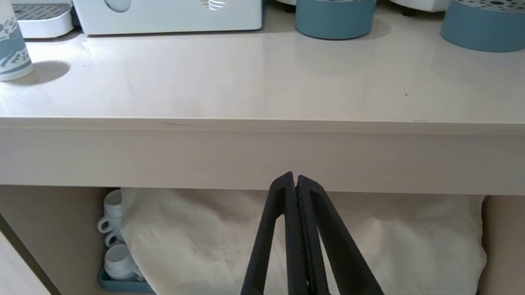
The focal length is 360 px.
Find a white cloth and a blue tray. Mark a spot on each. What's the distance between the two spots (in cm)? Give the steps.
White cloth: at (190, 227), depth ≈ 70.7 cm
Blue tray: at (120, 286), depth ≈ 78.2 cm
Gap across the image ≈ 21.3 cm
Depth gap = 78.2 − 70.7 = 7.5 cm
Distance = √(gap across the image² + depth gap²) = √(21.3² + 7.5²) = 22.6 cm
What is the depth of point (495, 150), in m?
0.387
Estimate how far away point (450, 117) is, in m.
0.374
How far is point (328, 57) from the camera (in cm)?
48.9
